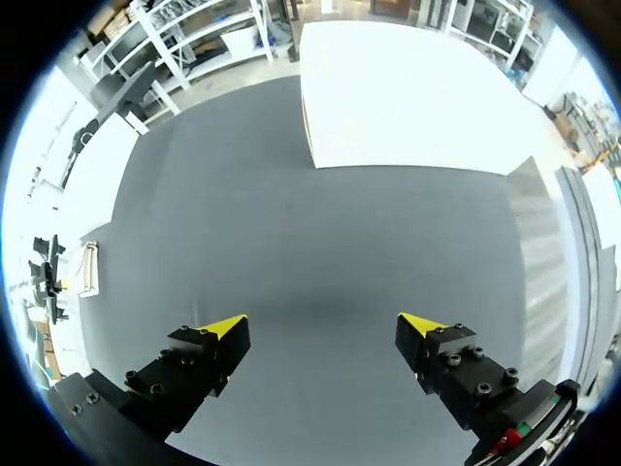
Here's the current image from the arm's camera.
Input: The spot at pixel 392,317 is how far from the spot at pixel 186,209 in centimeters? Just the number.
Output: 36.2
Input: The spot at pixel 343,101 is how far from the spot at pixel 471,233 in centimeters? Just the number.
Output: 25.1
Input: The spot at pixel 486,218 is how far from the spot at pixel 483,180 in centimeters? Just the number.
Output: 7.7
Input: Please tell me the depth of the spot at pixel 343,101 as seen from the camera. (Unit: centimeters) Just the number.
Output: 17.7
